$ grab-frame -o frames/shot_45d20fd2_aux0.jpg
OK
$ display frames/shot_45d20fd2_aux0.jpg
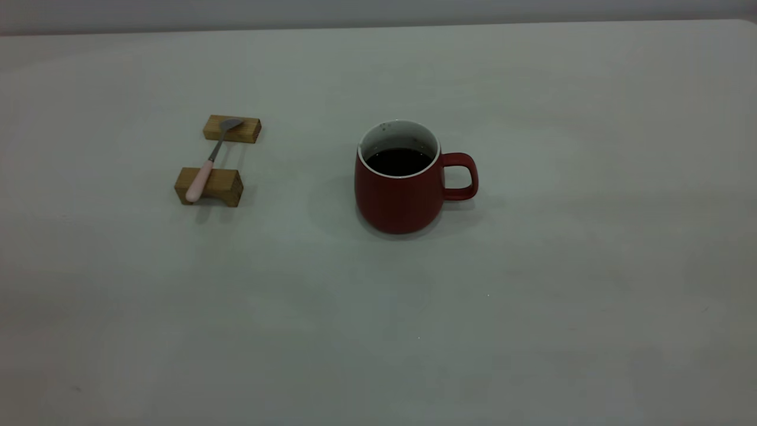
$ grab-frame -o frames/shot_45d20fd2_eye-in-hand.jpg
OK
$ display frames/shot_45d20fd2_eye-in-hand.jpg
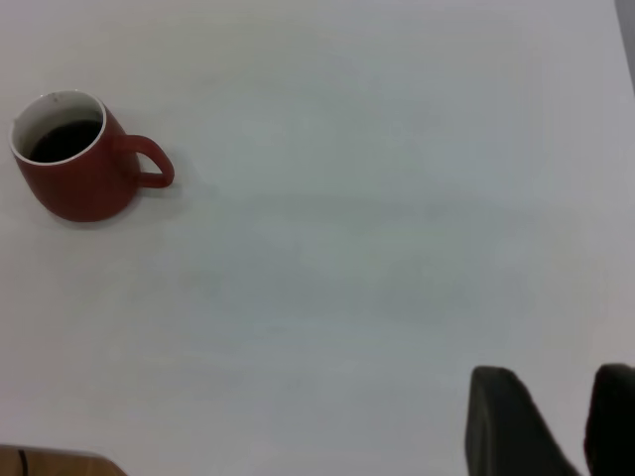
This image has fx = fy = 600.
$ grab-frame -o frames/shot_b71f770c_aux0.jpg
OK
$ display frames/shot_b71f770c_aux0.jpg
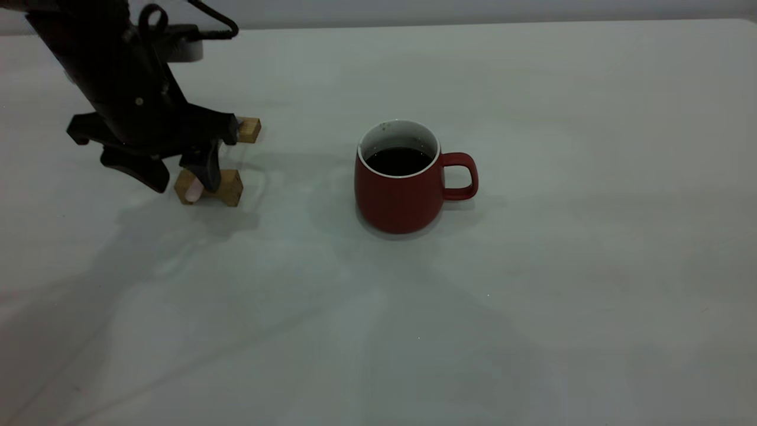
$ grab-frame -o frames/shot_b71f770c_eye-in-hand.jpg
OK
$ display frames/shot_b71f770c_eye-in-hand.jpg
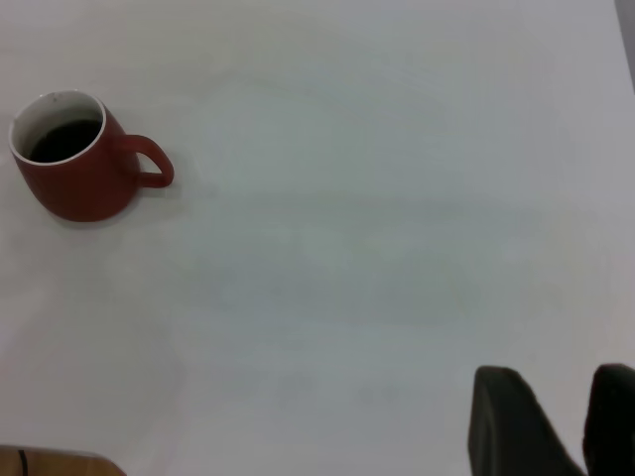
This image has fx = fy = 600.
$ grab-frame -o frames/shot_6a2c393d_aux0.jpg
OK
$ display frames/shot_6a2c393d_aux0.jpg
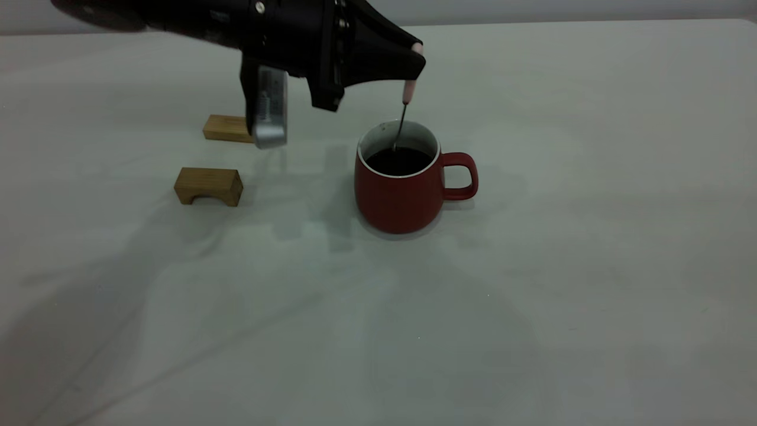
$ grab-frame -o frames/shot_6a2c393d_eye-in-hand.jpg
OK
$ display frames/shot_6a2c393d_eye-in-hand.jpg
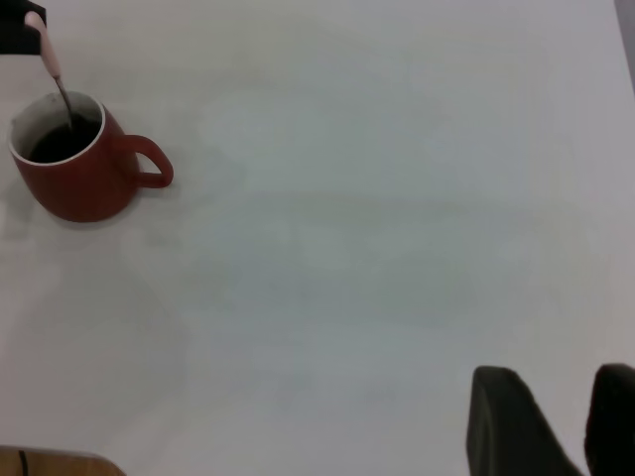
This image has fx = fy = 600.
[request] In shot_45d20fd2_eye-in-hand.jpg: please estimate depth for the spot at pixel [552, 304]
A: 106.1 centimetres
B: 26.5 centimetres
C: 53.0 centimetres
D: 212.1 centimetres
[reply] C
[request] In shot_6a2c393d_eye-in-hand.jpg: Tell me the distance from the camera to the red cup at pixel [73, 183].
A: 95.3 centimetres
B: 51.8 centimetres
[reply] B
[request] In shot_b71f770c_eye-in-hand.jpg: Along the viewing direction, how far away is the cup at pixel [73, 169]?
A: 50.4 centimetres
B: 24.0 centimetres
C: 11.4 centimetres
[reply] A
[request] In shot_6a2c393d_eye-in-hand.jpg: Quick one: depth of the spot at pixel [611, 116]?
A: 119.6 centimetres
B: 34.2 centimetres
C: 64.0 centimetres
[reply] C
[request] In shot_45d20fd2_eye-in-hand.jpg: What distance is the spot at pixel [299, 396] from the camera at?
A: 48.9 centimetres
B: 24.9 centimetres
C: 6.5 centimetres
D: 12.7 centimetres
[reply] A
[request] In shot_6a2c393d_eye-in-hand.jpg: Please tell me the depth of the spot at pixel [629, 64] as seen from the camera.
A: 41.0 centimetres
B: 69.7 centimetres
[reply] B
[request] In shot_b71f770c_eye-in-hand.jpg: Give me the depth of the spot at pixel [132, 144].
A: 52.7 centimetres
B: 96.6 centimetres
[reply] A
